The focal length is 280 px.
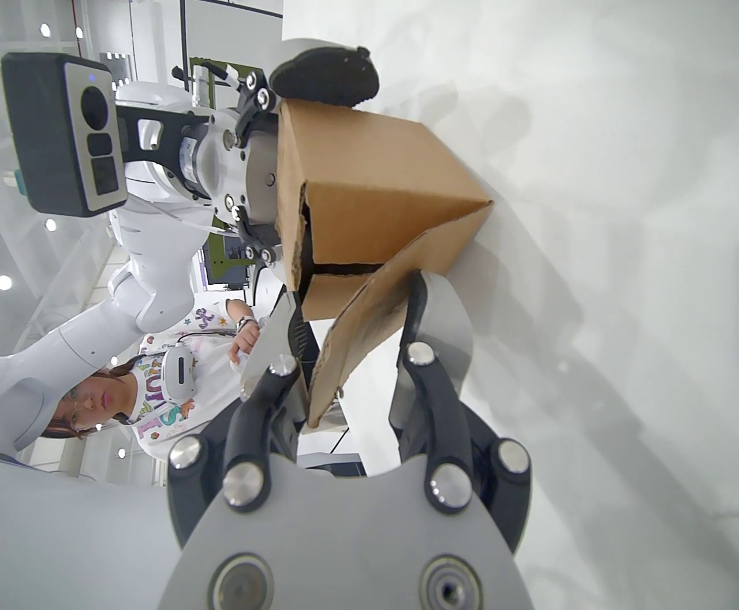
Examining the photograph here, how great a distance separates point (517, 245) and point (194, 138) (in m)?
0.210

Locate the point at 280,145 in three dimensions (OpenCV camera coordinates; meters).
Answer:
(-0.045, -0.073, 0.143)

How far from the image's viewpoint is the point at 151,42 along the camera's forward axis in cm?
343.2

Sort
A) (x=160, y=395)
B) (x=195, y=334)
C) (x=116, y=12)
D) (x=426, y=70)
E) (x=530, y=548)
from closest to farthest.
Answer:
1. (x=530, y=548)
2. (x=426, y=70)
3. (x=160, y=395)
4. (x=195, y=334)
5. (x=116, y=12)

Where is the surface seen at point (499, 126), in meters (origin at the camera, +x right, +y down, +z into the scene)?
(0.059, -0.070, 0.119)

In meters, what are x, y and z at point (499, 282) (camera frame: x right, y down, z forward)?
(0.062, -0.001, 0.128)

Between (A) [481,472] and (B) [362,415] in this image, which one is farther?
(B) [362,415]

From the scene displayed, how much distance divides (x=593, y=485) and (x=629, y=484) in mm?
14

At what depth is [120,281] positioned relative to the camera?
40.5 centimetres

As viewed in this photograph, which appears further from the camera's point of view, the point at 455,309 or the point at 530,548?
the point at 530,548

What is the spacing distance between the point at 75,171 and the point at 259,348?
11.4 cm

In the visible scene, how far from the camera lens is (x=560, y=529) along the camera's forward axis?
0.349 ft

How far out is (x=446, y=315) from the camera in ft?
0.314

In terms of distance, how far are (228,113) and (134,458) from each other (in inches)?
202.95

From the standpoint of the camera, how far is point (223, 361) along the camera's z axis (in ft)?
2.478

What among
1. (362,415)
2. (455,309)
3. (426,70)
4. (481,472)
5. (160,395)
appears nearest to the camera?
(481,472)

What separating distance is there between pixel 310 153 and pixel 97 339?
0.513 metres

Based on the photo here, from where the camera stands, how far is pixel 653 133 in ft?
0.236

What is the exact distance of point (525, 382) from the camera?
11.9cm

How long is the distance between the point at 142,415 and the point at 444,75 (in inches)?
36.57

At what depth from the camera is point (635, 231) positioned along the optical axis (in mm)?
79

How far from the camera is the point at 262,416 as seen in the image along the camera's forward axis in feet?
0.226

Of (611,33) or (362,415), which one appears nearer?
(611,33)
